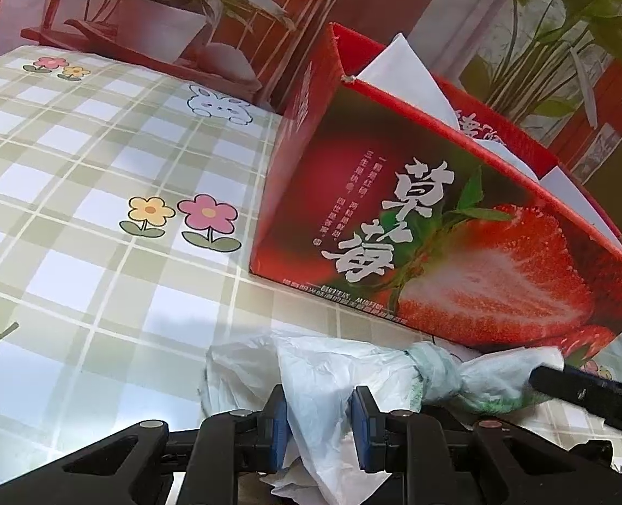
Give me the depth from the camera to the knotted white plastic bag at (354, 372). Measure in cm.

Its depth is about 14.3 cm.

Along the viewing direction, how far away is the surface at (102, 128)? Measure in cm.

27.8 cm.

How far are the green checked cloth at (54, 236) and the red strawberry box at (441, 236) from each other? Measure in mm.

Estimated: 210 mm.

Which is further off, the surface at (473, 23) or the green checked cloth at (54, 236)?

My answer is the surface at (473, 23).

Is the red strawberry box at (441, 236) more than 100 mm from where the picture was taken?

yes

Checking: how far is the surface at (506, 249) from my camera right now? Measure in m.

Roughly 0.211 m.

